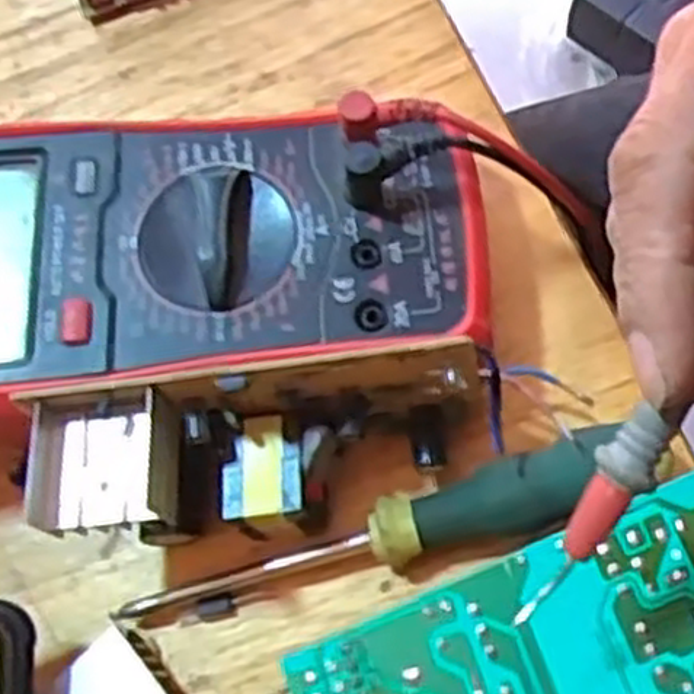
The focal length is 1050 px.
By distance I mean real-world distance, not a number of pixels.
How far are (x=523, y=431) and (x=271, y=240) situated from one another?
0.310 ft

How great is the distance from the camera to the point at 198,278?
0.303m

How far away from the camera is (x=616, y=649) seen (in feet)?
0.850

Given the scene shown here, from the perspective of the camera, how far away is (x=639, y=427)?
8.68 inches

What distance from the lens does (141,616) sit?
315mm

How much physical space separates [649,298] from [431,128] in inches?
4.12

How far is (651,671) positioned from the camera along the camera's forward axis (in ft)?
0.842

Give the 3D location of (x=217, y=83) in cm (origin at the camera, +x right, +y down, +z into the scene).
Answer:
(-4.6, -9.5, 37.4)

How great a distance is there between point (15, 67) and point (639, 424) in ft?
0.898

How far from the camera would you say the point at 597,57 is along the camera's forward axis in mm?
931

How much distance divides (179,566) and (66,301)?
0.086m

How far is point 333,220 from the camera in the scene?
307mm

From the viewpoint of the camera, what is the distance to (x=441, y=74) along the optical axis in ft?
1.188

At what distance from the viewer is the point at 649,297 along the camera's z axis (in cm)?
20.5

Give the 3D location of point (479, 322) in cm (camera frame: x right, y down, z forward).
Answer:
(3.7, -0.7, 29.4)

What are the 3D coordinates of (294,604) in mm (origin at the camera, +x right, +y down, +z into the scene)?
(-13, 71, 317)
